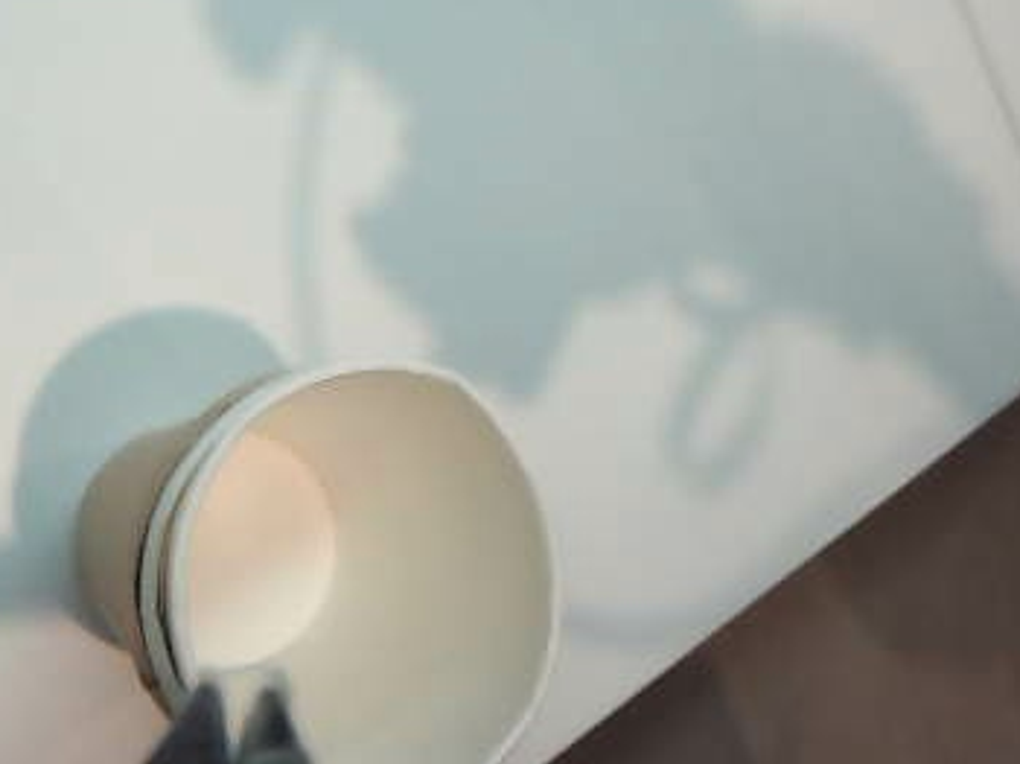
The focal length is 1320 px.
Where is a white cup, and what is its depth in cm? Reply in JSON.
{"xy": [333, 529], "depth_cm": 31.1}
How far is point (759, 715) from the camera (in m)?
1.293
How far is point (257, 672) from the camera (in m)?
0.291
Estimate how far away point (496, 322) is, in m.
0.371
